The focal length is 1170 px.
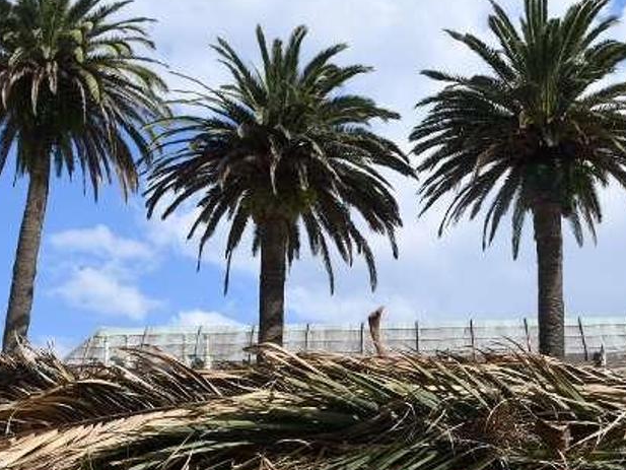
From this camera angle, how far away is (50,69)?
2812 centimetres

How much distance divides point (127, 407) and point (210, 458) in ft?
2.55

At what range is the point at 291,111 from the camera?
27.9 metres

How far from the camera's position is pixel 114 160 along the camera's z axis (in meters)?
30.5

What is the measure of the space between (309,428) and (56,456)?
1.22 m

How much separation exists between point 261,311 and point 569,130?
27.2 feet

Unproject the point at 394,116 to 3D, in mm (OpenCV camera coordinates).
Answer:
(1982, -2899, 28651)

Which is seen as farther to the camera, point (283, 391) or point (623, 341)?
point (623, 341)

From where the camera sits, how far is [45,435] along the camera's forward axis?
5839mm

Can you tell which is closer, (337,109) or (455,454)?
(455,454)

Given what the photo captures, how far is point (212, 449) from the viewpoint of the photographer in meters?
5.39

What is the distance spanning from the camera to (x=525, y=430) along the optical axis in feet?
16.8

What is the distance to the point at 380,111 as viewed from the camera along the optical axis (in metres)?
28.3

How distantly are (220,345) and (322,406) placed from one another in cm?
4952

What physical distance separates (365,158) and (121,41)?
7003 mm

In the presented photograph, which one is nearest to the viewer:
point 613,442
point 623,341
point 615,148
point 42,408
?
point 613,442

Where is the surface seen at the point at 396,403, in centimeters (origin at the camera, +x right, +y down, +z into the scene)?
(38, 76, 531)

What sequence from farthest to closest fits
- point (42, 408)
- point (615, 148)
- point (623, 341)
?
1. point (623, 341)
2. point (615, 148)
3. point (42, 408)

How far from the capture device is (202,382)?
19.4 feet

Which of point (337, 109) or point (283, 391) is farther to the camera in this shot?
point (337, 109)

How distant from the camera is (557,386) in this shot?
5.22 m

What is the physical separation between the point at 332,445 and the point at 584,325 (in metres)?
49.2

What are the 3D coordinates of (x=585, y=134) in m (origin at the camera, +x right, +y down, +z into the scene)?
(6.28, -2.31, 27.03)
